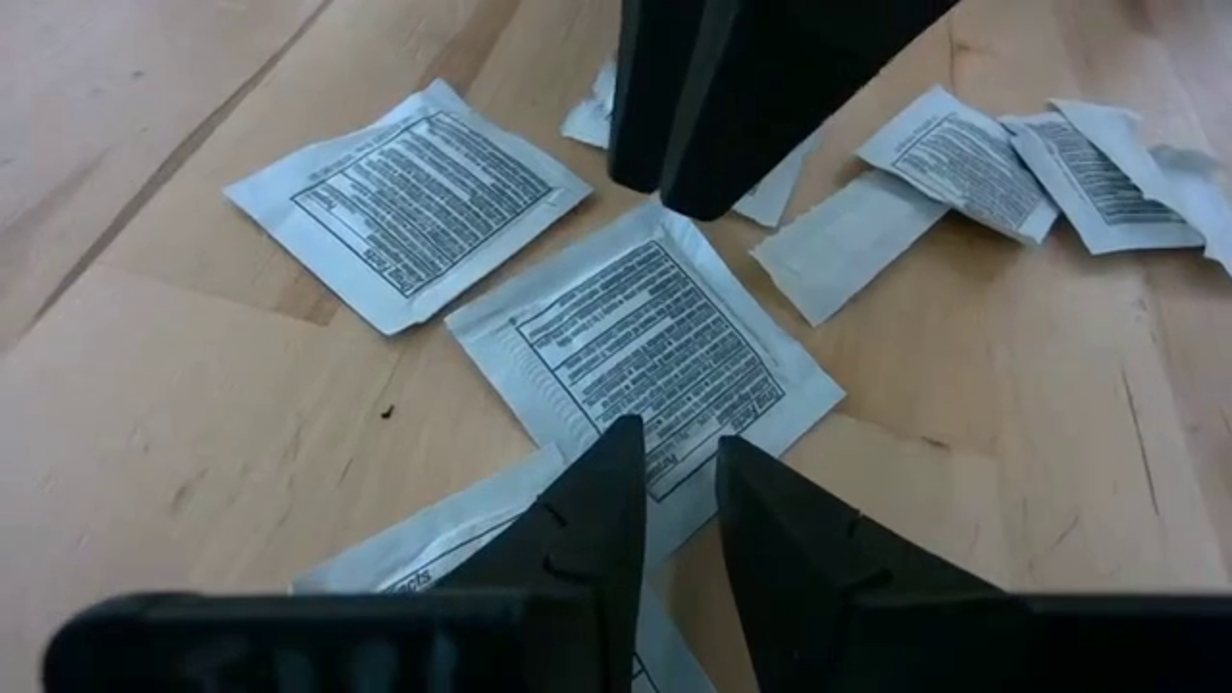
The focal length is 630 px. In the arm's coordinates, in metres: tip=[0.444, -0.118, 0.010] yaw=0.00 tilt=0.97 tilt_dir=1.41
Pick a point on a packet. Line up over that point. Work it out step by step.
Packet: pixel (645, 347)
Going straight down, the gripper lands at: (679, 460)
Offset right in the image: about -0.006 m
Offset up in the image: about 0.023 m
Image right, in the arm's axes = (cos(yaw), sin(yaw)) = (cos(0.00), sin(0.00)) = (1.000, 0.000)
Image up, in the arm's axes = (-sin(yaw), cos(yaw)) = (0.000, 1.000)
Move = offset right * image right + offset up * image up = -0.006 * (1.000, 0.000) + 0.023 * (0.000, 1.000) = (-0.006, 0.023) m
Target = tip + move = (0.444, -0.118) + (-0.006, 0.023) = (0.438, -0.095) m
Length of the move = sqrt((-0.006)^2 + 0.023^2) = 0.024 m
Lined up before moving (within 0.02 m)? 0.024 >= 0.02, so no
